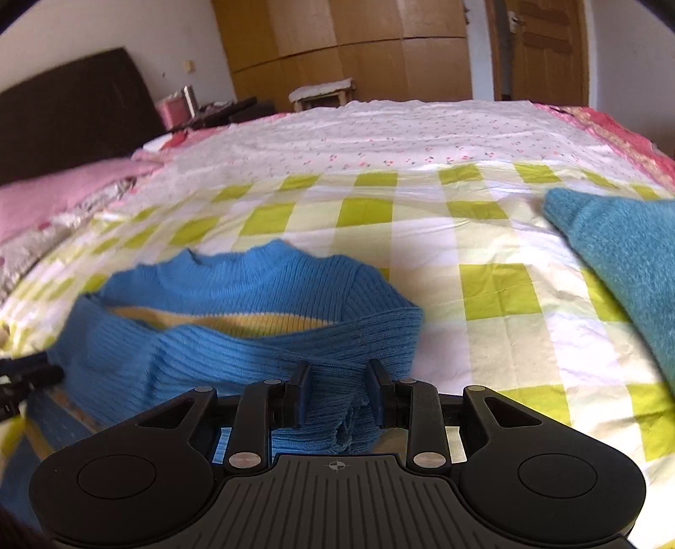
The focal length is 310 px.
Prompt: How far does the spot at pixel column 551, row 292 lie from the point of view of this shot, in centimetres? Just the number.
Response: 19.2

Prompt: Which of the two, the spot at pixel column 202, row 173 or the spot at pixel column 316, row 36, is further from the camera?
Response: spot at pixel column 316, row 36

Prompt: Say the depth of the spot at pixel column 474, row 358. Measure in centimetres. Just the number.
Response: 17.2

Prompt: I'd like the distance from the camera to the spot at pixel column 109, row 154. Measure in centimetres. Just the number.
Response: 96.6

Prompt: Estimate how far the spot at pixel column 551, row 292 lies from the spot at pixel column 316, row 36 in the physical scene. Measure in centimetres. Just the number.
Response: 218.0

